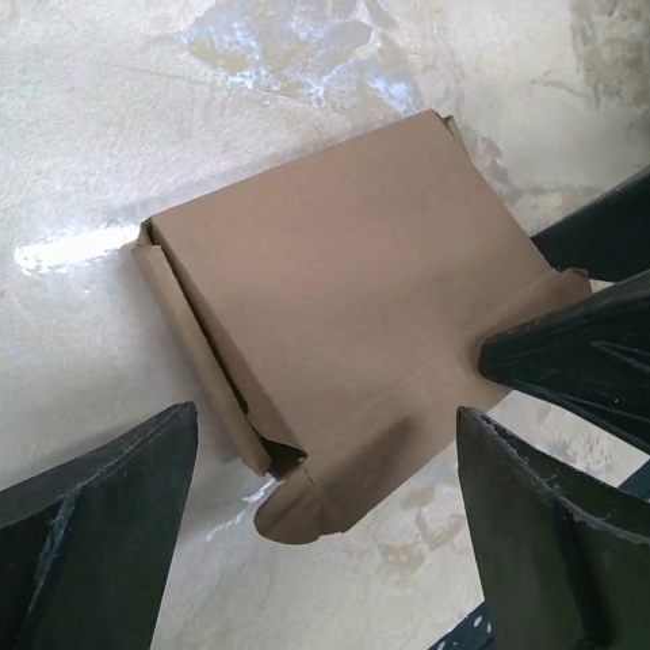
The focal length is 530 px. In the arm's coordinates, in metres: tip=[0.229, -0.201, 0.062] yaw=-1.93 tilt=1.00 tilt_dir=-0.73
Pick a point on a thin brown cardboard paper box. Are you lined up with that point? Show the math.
Thin brown cardboard paper box: pixel (332, 290)
Going straight down, the gripper lands at: (322, 416)
Gap right in the picture ≈ 0.008 m
Gap up in the picture ≈ 0.037 m
Picture right, in the arm's axes = (cos(yaw), sin(yaw)) = (cos(-1.93), sin(-1.93)) = (-0.352, -0.936)
Picture up, in the arm's axes = (-sin(yaw), cos(yaw)) = (0.936, -0.352)
Move = gap right * picture right + gap up * picture up = 0.008 * (-0.352, -0.936) + 0.037 * (0.936, -0.352) = (0.032, -0.021) m
Goal = tip + move = (0.229, -0.201) + (0.032, -0.021) = (0.261, -0.222) m
Length of the move = sqrt(0.032^2 + (-0.021)^2) = 0.038 m
Lined up (within 0.02 m)? 0.038 >= 0.02, so no
